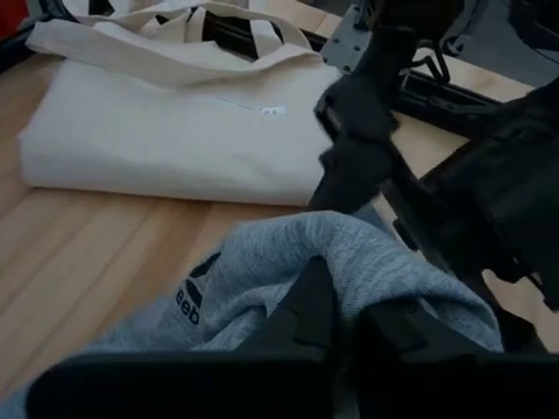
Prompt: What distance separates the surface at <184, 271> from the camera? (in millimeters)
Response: Approximately 304 mm

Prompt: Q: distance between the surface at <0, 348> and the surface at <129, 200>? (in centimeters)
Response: Approximately 13.7 cm

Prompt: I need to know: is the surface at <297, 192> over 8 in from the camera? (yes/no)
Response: Yes

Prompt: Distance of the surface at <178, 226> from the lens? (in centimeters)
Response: Approximately 32.8 cm

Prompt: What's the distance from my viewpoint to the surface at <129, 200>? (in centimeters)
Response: Approximately 33.7 cm

